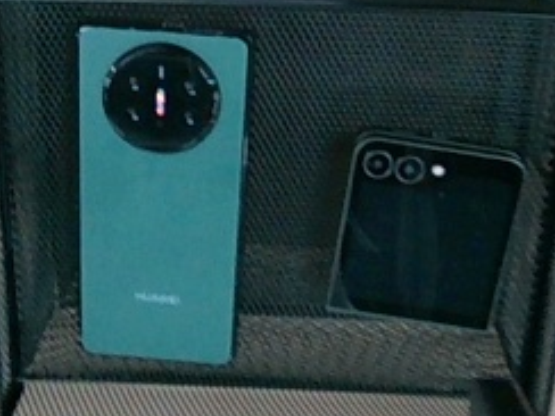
To be in the horizontal centre of the wrist-camera image, the green phone @ (x=164, y=196) would need to be nudged to the right.
To reach the black phone @ (x=424, y=230), the green phone @ (x=164, y=196) would have to move horizontally in the image, toward the right.
